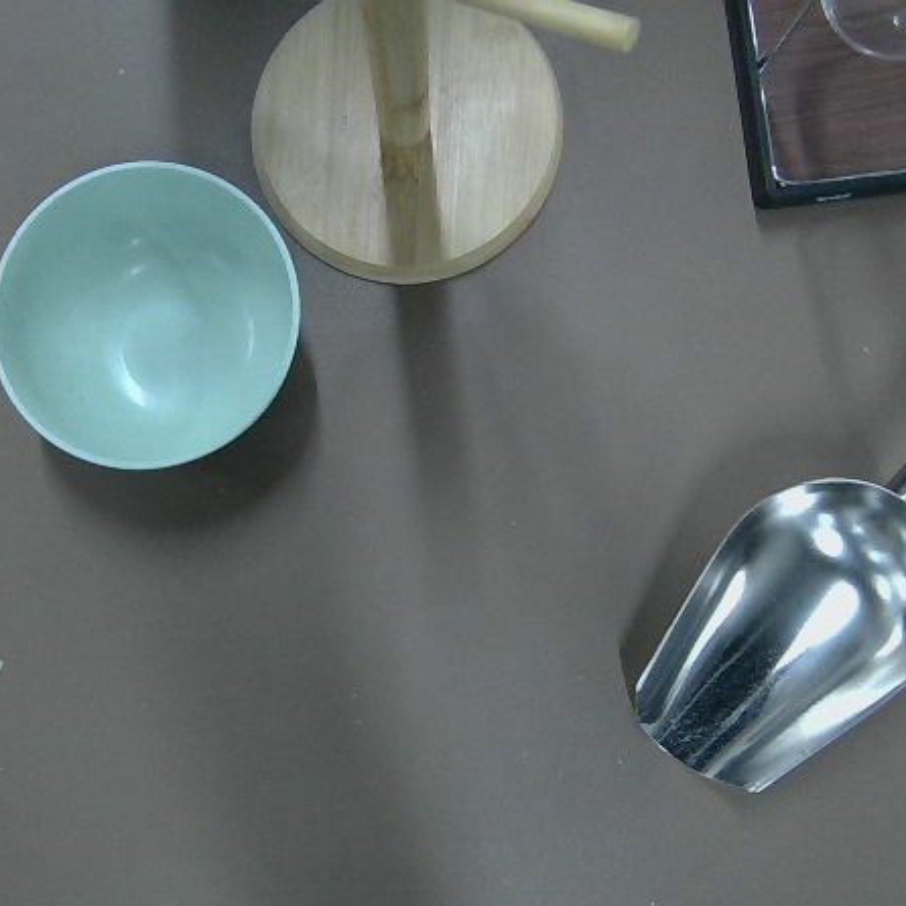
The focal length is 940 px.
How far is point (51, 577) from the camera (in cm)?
45.0
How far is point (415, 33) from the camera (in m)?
0.35
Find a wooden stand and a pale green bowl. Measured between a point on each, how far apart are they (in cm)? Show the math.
Wooden stand: at (407, 122), depth ~ 42.2 cm
Pale green bowl: at (145, 299), depth ~ 44.7 cm
Gap across the image ~ 14.5 cm
Depth gap = 44.7 - 42.2 = 2.5 cm
Total distance = sqrt(gap across the image**2 + depth gap**2) = sqrt(14.5**2 + 2.5**2) = 14.7 cm
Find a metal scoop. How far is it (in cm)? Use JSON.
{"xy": [817, 610], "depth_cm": 40.8}
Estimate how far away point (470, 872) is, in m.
0.43
